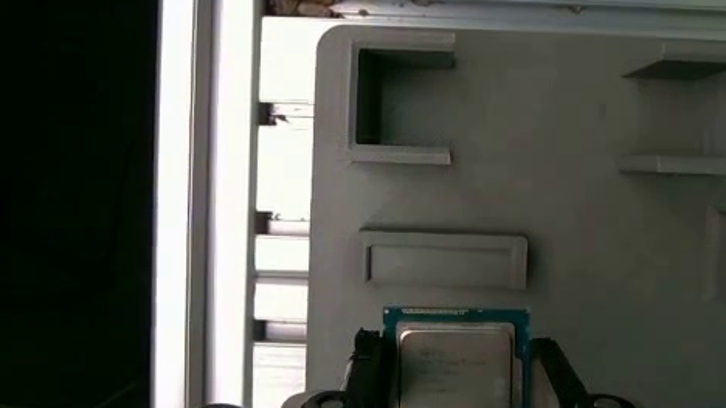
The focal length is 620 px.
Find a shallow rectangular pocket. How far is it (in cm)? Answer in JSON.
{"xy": [445, 258], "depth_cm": 20.9}
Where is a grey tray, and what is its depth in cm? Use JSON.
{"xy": [636, 292], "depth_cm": 21.9}
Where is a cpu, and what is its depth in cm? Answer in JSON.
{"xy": [458, 383], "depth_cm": 15.5}
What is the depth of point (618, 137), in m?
0.216
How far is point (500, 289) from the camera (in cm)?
21.6
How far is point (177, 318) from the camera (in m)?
0.224
